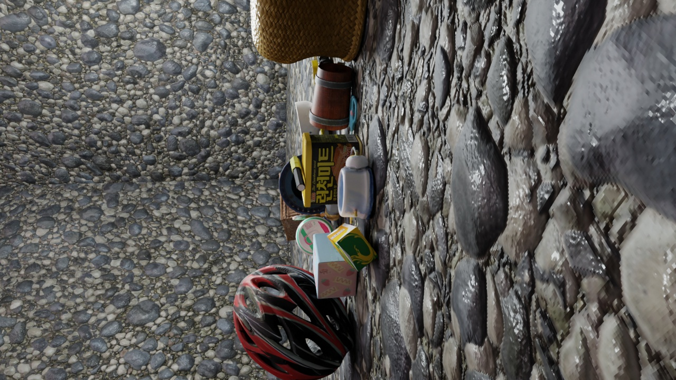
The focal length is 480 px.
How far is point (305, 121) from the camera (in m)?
1.21
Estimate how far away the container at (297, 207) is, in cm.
147.3
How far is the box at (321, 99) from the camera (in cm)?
124.8
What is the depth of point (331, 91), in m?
0.92
